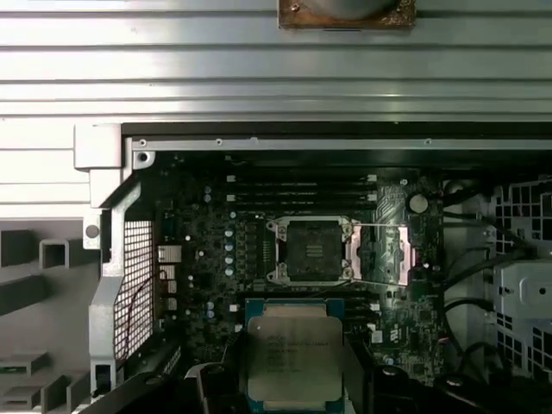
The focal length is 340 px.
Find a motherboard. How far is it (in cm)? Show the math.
Position in the image: (252, 228)
Edge pixels: (158, 253), (440, 275)
Apparent span = √((440 - 158)² + (275 - 253)²) = 283 px
Actual span ≈ 30.2 cm
Depth = focal length · actual span / apparent span = 340 · 30.2 / 283 = 36.3 cm
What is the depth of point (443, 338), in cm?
36.5
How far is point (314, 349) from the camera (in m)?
0.15
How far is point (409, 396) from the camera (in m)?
0.10
